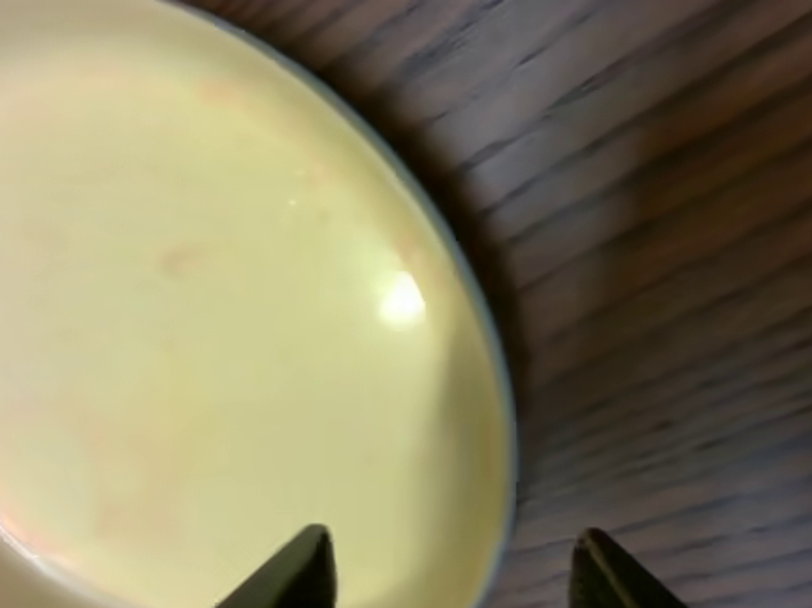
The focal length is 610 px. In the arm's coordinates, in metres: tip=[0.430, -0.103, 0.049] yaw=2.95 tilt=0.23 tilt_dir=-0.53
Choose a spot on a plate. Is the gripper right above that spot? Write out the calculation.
Plate: pixel (178, 354)
Spot straight below the gripper: (489, 439)
Gap right in the picture ≈ -0.078 m
Gap up in the picture ≈ 0.008 m
Picture right, in the arm's axes = (cos(yaw), sin(yaw)) = (cos(2.95), sin(2.95)) = (-0.982, 0.190)
Picture up, in the arm's axes = (-sin(yaw), cos(yaw)) = (-0.190, -0.982)
Move = gap right * picture right + gap up * picture up = -0.078 * (-0.982, 0.190) + 0.008 * (-0.190, -0.982) = (0.075, -0.023) m
New position = tip + move = (0.430, -0.103) + (0.075, -0.023) = (0.505, -0.126) m
Distance to move = sqrt(0.075^2 + (-0.023)^2) = 0.078 m
Lined up (within 0.02 m)? 0.078 >= 0.02, so no
